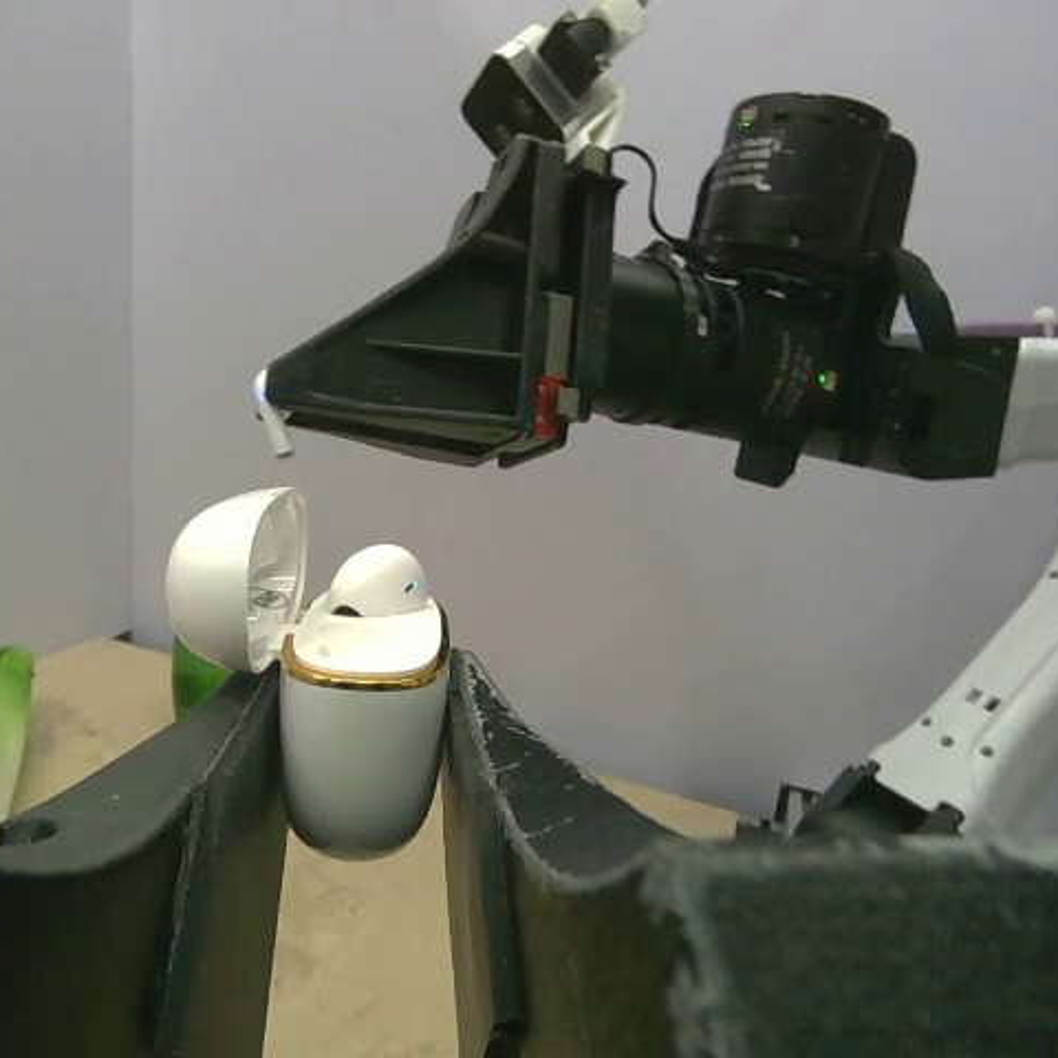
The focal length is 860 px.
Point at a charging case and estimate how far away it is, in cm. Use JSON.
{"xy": [364, 682], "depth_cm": 11.1}
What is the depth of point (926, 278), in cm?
32.0
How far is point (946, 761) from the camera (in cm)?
43.5
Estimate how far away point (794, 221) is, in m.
0.298
